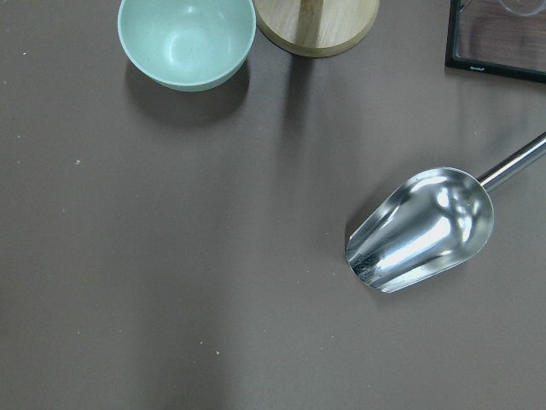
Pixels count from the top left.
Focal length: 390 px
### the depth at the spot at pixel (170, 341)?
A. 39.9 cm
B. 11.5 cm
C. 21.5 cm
A

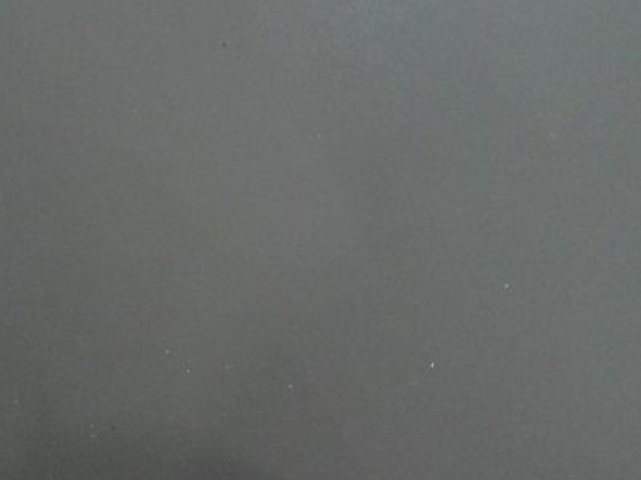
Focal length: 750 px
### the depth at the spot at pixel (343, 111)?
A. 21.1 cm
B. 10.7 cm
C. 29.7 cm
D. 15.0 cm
C

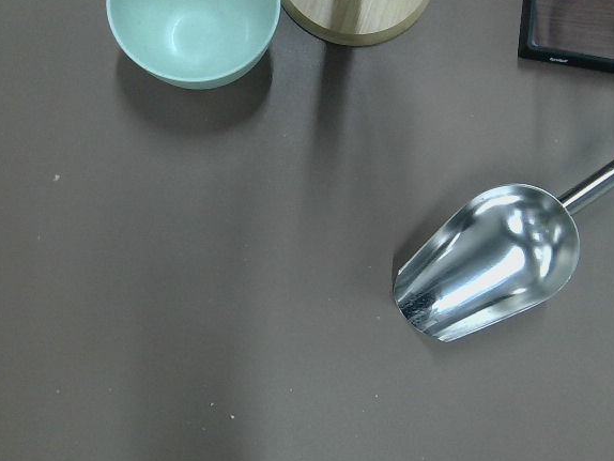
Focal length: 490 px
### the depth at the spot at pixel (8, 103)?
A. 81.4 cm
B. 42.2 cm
B

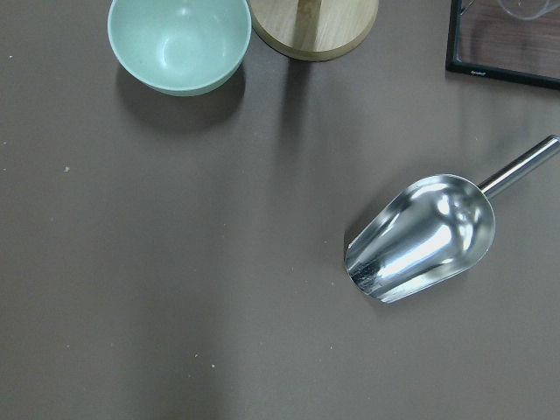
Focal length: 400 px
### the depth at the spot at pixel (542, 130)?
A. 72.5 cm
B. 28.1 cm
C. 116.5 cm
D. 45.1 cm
D

